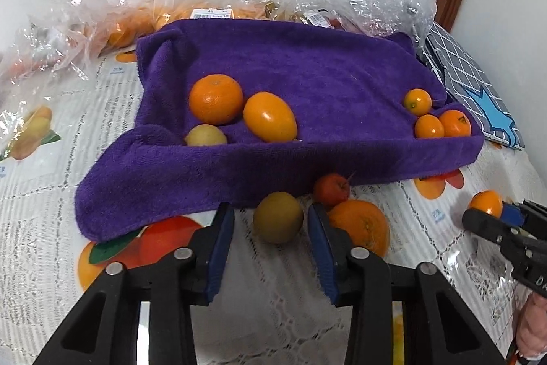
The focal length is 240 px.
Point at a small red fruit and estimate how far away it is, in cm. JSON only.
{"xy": [332, 189], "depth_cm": 13.2}
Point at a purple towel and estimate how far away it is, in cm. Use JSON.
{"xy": [313, 82], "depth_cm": 23.5}
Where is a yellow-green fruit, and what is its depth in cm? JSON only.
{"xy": [277, 218], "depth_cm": 11.4}
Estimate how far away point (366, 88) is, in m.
0.246
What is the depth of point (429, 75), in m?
0.262
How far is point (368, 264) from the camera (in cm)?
6.9
